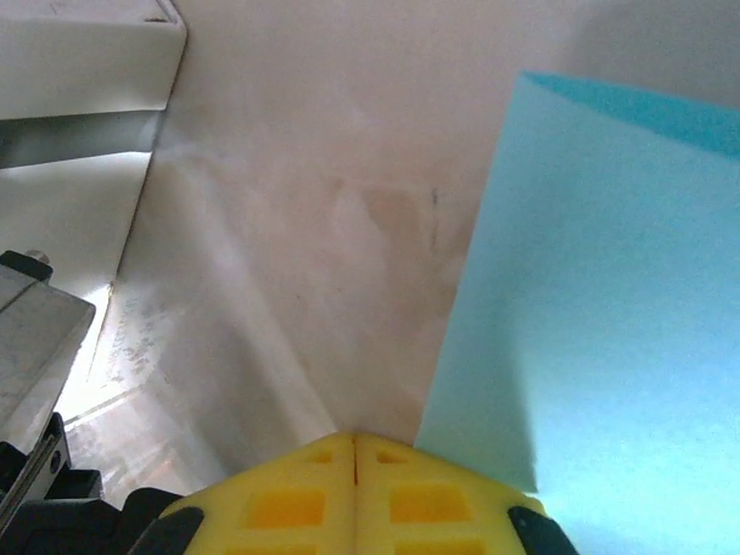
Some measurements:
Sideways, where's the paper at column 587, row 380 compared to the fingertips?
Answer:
With respect to the gripper tips, the lateral displacement of the paper at column 587, row 380 is 0.027 meters to the right.
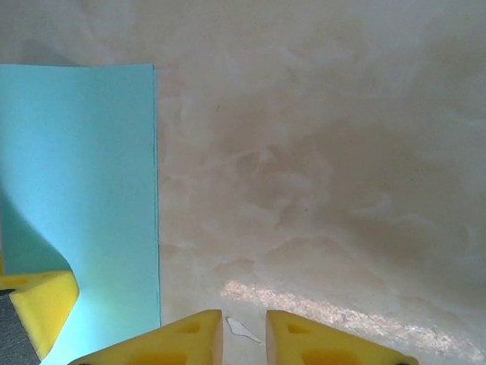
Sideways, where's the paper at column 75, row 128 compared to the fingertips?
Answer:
With respect to the gripper tips, the lateral displacement of the paper at column 75, row 128 is 0.078 meters to the left.
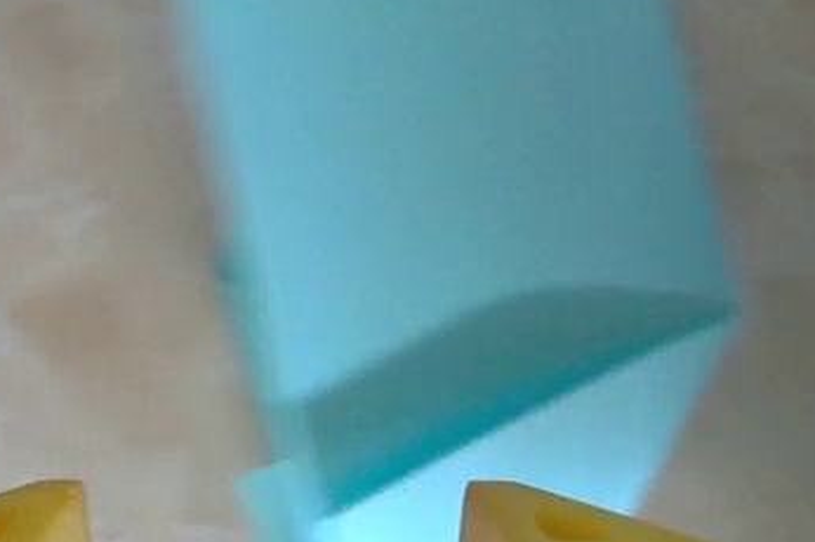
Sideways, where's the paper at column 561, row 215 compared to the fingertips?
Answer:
With respect to the gripper tips, the lateral displacement of the paper at column 561, row 215 is 0.057 meters to the right.
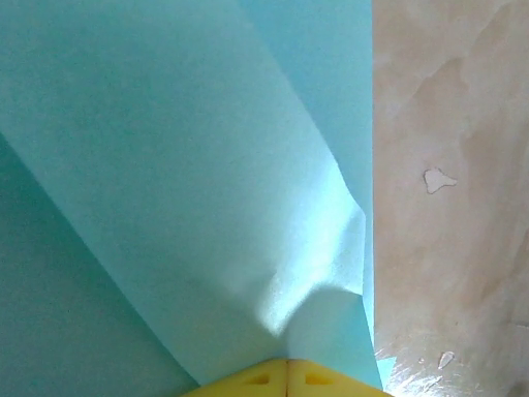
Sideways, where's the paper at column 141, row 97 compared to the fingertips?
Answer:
With respect to the gripper tips, the lateral displacement of the paper at column 141, row 97 is 0.021 meters to the left.
